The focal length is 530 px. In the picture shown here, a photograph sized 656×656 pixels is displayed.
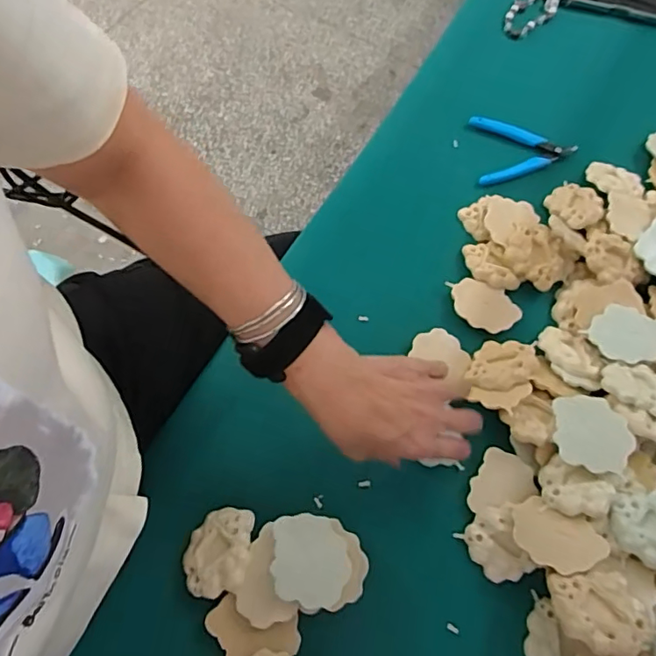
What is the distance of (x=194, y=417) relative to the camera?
469 millimetres

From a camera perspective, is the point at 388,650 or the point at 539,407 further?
the point at 539,407

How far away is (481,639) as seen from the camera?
421 millimetres

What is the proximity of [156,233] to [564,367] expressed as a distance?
1.200ft

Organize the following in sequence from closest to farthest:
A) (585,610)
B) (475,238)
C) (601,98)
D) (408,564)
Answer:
1. (585,610)
2. (408,564)
3. (475,238)
4. (601,98)

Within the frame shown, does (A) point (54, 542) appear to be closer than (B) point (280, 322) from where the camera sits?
Yes

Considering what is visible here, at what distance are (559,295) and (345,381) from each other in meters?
0.29

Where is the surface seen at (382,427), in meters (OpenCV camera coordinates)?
(0.038, 0.069, 0.372)

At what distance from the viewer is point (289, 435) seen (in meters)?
0.47

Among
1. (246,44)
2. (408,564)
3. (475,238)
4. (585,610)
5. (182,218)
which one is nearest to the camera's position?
(182,218)

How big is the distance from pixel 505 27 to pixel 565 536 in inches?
24.43

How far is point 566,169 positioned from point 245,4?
1.47 metres

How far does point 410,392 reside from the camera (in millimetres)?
382

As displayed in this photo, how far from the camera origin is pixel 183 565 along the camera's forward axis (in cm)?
41.8

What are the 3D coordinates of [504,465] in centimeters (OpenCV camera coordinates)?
(15.1, 11.7, 45.7)

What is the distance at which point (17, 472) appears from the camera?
7.66 inches

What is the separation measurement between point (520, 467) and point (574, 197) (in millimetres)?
304

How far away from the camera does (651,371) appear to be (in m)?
0.47

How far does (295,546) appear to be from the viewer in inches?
15.74

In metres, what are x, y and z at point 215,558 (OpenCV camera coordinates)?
(-0.085, 0.173, 0.406)

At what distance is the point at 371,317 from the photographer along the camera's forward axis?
1.687 ft

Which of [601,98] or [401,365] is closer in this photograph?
[401,365]

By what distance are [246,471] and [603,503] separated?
28.5cm
